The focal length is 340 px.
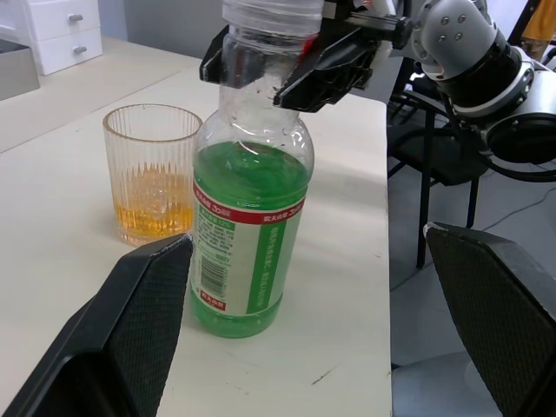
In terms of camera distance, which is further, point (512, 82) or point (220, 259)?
point (512, 82)

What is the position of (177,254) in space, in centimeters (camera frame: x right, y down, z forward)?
(-2.6, 1.2, 8.8)

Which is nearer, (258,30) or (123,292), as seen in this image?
(123,292)

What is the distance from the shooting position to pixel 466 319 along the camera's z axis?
8.1cm

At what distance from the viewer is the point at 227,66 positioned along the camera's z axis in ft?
0.48

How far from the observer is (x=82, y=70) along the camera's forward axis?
21.79 inches

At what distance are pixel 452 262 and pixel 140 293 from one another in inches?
2.95

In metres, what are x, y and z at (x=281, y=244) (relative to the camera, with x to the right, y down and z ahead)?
(0.002, 0.021, 0.188)

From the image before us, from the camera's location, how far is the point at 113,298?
0.207 ft

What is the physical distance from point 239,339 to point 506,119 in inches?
10.61

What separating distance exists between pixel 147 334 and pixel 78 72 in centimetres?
60.9

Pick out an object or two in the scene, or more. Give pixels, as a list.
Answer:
- glass (152,182)

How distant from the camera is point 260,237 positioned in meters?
0.18

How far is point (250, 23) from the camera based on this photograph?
0.13m

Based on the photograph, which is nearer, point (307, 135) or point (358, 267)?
point (307, 135)

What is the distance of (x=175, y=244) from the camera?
0.288 feet

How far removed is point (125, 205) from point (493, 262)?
238 mm

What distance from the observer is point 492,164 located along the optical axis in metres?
0.32
